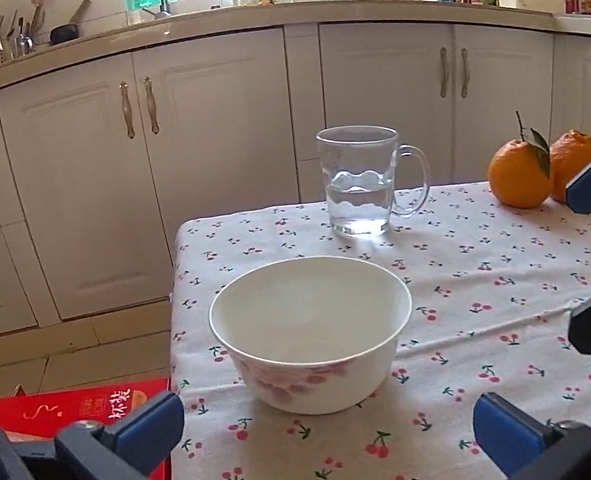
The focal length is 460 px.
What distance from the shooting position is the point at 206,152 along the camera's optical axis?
1.139 m

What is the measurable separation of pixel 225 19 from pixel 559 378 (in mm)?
1013

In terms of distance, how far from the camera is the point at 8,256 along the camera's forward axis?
1.106 meters

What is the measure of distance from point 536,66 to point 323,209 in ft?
3.642

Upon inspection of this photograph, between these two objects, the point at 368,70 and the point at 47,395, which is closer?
the point at 47,395

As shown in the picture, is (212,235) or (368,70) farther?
(368,70)

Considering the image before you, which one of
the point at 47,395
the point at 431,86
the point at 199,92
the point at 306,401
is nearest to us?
the point at 306,401

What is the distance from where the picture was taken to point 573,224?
1.470ft

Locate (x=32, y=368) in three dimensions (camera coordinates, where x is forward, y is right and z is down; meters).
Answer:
(1.197, -0.807, 0.365)

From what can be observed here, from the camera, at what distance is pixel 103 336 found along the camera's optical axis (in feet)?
4.151

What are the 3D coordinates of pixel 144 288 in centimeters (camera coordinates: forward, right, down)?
(124.3, -42.6, 13.0)

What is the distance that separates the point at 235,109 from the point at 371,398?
38.64 inches

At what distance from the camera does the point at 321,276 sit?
292mm

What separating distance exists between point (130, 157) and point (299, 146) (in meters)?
0.435

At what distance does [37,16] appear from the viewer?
124.4 centimetres

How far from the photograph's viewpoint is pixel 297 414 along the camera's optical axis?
239mm

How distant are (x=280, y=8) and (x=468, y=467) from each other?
1.052 m

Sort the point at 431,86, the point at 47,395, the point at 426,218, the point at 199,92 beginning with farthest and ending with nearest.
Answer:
1. the point at 431,86
2. the point at 199,92
3. the point at 426,218
4. the point at 47,395

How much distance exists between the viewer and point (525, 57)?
119.5 cm

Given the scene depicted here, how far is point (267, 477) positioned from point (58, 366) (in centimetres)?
123.9

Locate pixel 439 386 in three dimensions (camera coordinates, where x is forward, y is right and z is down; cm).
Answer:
(25.2, 8.4, 8.5)

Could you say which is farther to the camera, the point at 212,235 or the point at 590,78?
the point at 590,78

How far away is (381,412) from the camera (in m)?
0.238
